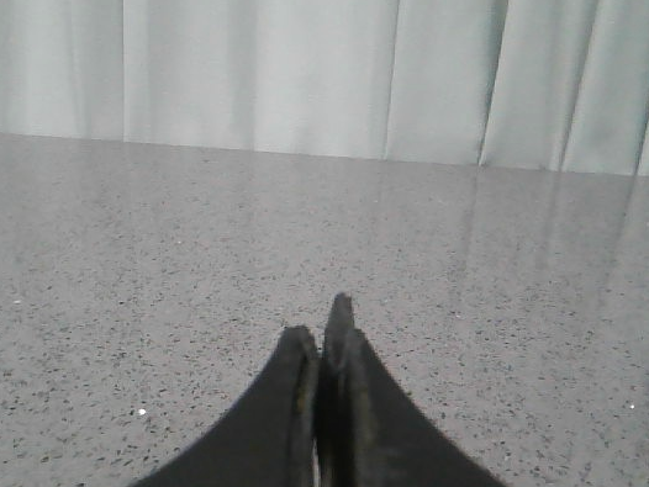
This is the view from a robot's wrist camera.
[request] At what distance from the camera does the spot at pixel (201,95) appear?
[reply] About 72.3 centimetres.
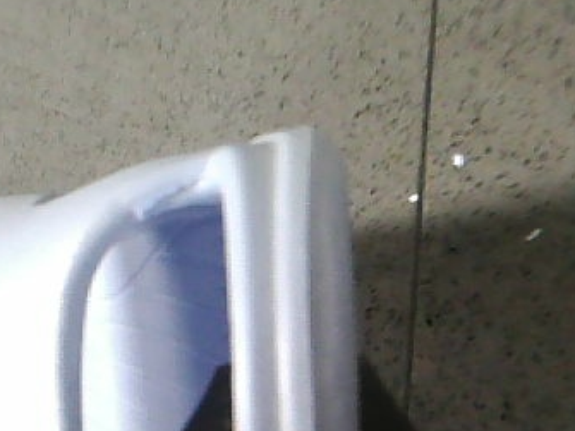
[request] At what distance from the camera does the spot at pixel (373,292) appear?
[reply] About 29.1 centimetres.
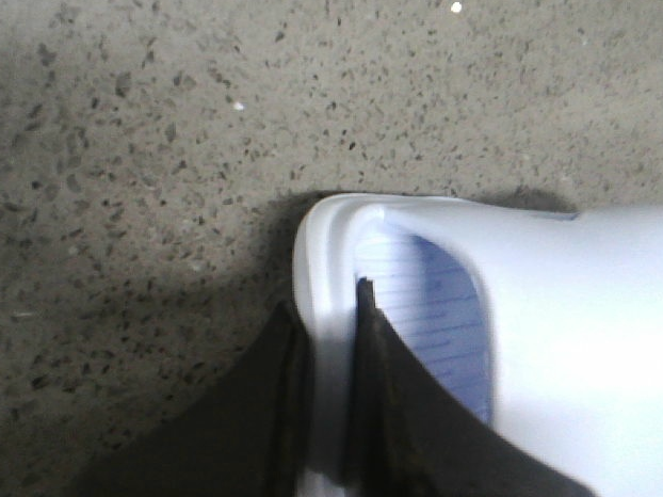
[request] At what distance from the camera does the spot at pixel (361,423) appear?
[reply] About 9.8 centimetres.
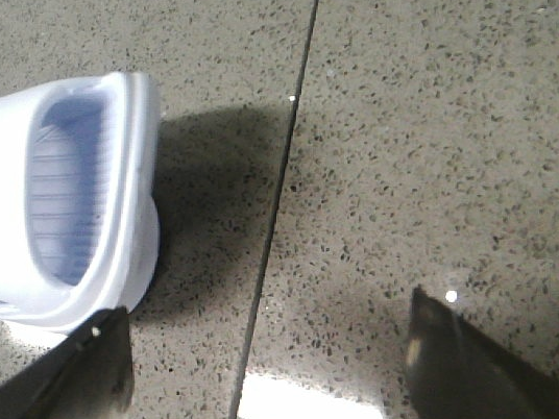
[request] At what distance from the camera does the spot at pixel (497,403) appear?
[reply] About 7.8 centimetres.
